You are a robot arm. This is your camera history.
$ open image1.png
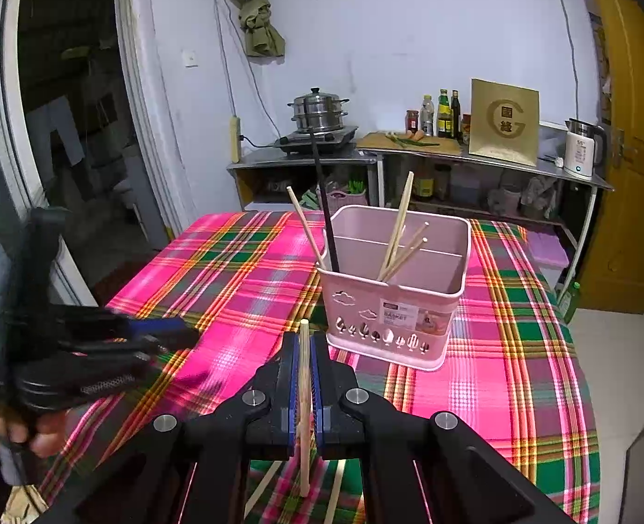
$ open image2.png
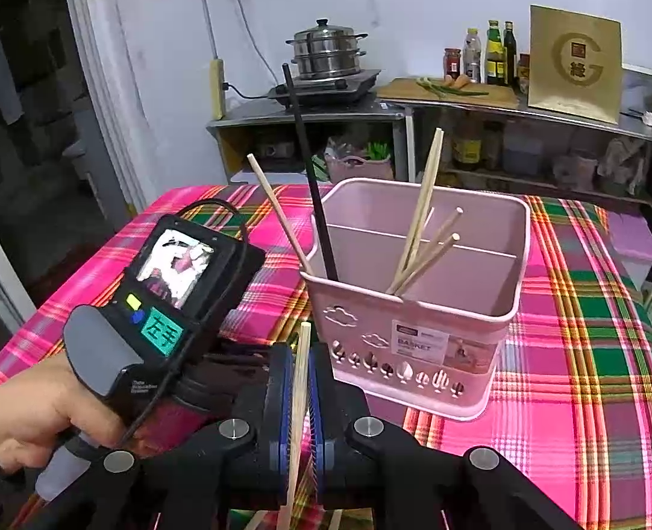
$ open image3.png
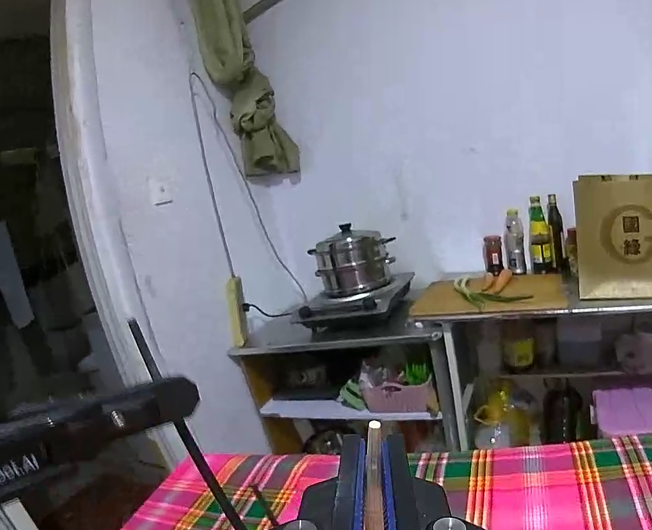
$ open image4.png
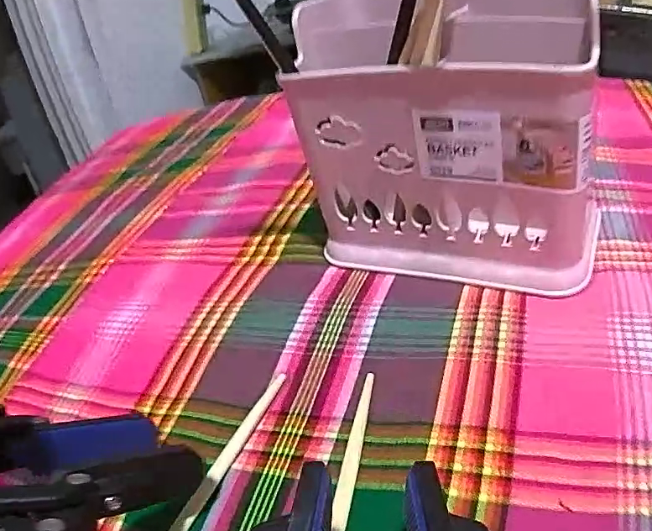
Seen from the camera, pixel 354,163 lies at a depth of 247 mm.
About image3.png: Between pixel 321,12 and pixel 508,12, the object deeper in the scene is pixel 321,12.
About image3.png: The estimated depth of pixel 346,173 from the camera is 1607 mm.
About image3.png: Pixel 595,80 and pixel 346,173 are 1005 mm apart.
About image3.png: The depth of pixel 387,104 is 1474 mm.
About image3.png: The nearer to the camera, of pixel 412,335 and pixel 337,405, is pixel 412,335.
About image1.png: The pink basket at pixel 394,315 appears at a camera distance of 270 mm.
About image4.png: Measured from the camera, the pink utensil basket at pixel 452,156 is 218 mm away.
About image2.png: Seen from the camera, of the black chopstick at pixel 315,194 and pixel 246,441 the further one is the black chopstick at pixel 315,194.
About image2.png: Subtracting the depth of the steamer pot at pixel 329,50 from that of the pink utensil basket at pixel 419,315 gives -913 mm.
